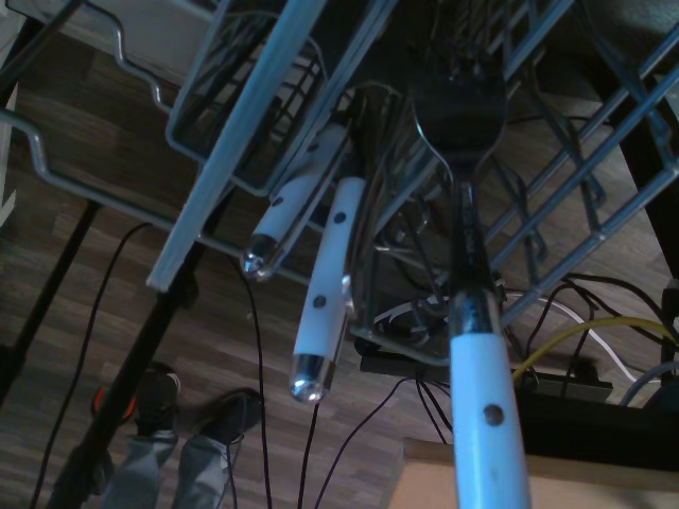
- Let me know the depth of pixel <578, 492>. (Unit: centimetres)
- 35 centimetres.
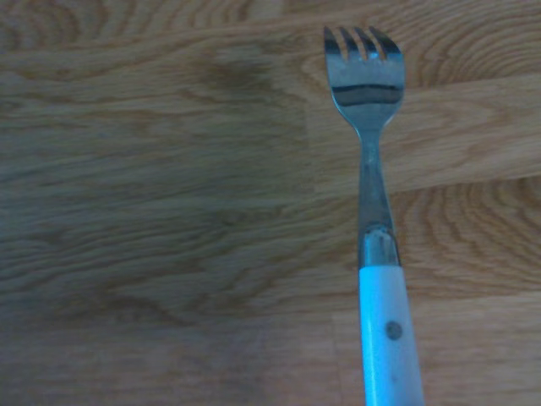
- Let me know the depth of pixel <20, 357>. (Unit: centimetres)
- 20 centimetres.
